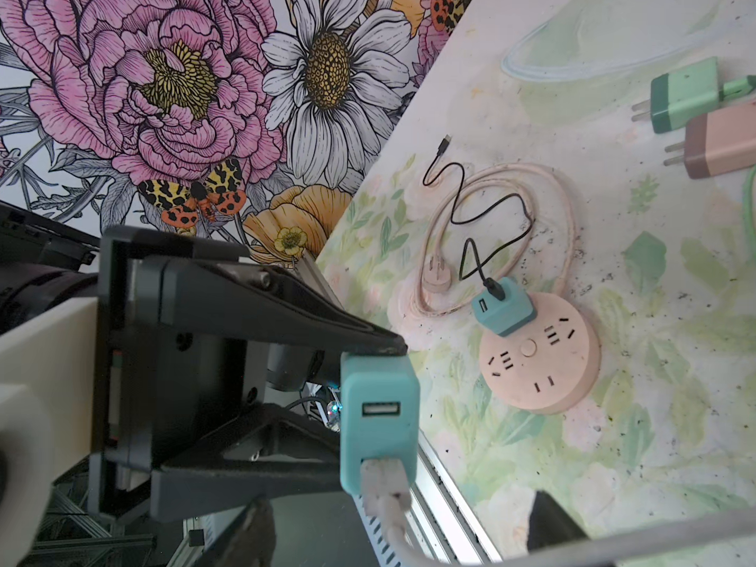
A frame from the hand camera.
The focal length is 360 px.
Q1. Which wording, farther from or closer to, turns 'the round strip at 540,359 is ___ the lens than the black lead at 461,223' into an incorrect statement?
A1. farther from

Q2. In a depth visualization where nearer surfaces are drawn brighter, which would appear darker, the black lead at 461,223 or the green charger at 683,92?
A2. the black lead

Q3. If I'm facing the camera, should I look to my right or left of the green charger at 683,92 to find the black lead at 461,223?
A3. right

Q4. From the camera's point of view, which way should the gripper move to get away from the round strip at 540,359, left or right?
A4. left

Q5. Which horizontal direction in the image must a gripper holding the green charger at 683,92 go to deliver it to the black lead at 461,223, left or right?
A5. left

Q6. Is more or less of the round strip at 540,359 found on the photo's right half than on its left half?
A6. more

